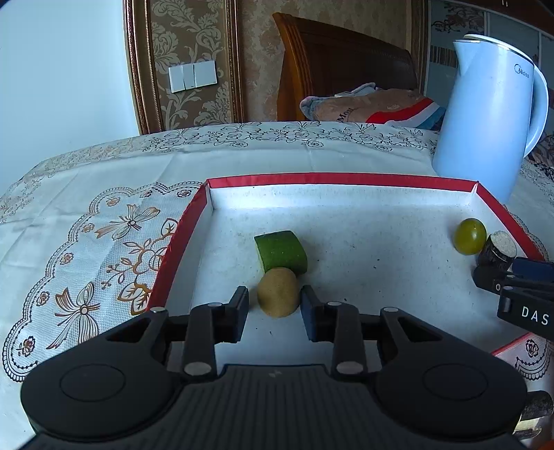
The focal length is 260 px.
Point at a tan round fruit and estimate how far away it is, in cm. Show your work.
Location: (277, 286)
Endpoints: (274, 268), (281, 317)
Size in the image = √((281 − 274)² + (317 − 268)²) = 49 px
Physical size ≈ 3.0 cm
Depth = focal length × physical size ÷ size in the image = 260 × 3.0 ÷ 49 = 15.9 cm
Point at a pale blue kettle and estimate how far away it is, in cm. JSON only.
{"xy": [481, 146], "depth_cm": 24.8}
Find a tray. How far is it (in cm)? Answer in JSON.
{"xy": [374, 235], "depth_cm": 22.0}
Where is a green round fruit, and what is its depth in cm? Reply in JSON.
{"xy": [470, 236], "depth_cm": 17.8}
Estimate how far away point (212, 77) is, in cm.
77.1
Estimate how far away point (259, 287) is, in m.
0.156
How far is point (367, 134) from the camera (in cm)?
45.1
